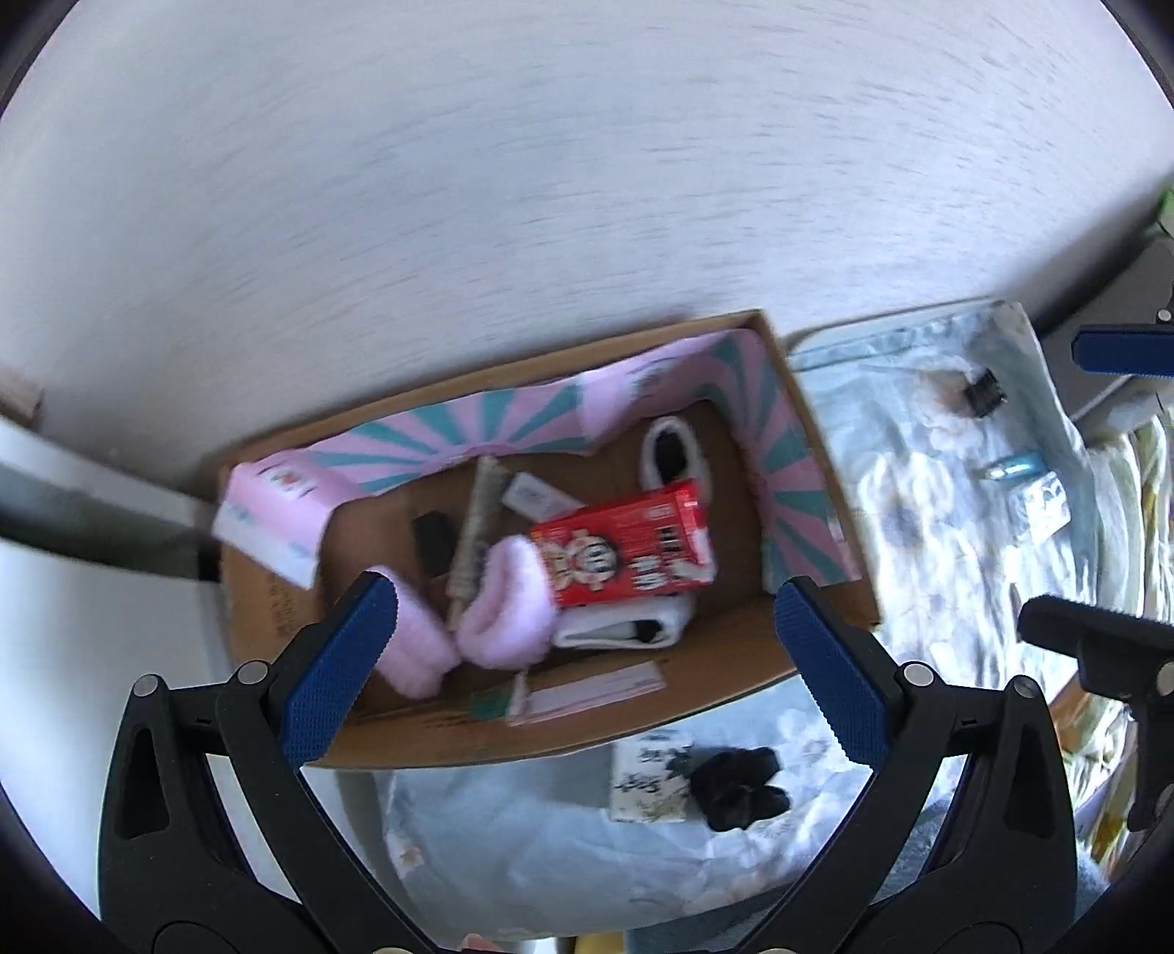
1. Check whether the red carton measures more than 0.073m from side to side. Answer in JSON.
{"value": false}
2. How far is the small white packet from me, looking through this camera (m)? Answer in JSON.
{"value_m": 0.259}
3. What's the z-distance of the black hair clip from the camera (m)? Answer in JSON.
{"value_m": 0.236}
